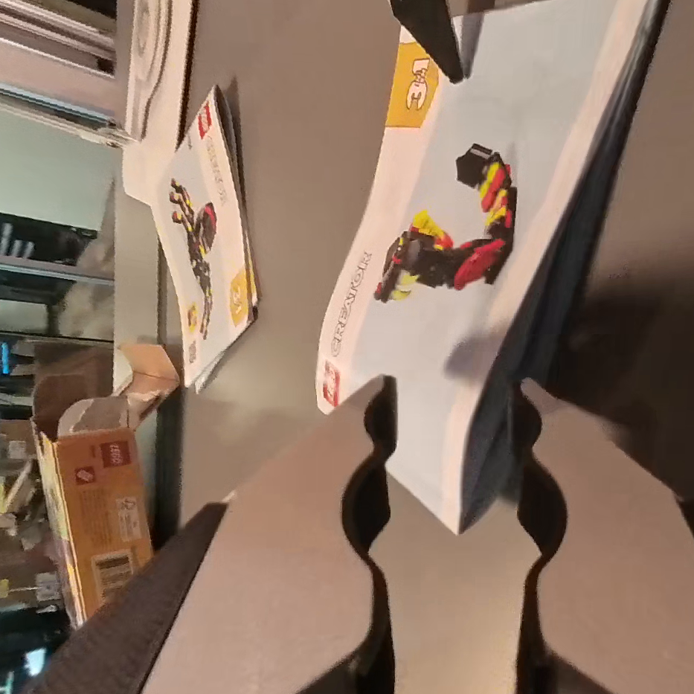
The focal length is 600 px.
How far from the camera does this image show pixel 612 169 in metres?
0.138

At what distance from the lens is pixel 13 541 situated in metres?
3.634

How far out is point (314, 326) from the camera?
0.262 meters

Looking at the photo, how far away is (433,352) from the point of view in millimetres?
176

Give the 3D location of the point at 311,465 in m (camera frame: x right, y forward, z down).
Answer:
(-0.005, 0.104, 0.022)

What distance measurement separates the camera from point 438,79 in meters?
0.200

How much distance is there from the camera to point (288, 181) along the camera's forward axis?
0.295 m

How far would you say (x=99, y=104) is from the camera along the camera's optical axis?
165.93 inches

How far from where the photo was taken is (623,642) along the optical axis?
0.062 m

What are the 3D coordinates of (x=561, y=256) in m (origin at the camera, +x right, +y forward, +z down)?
(0.055, 0.147, -0.021)

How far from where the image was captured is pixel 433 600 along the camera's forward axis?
0.578 feet
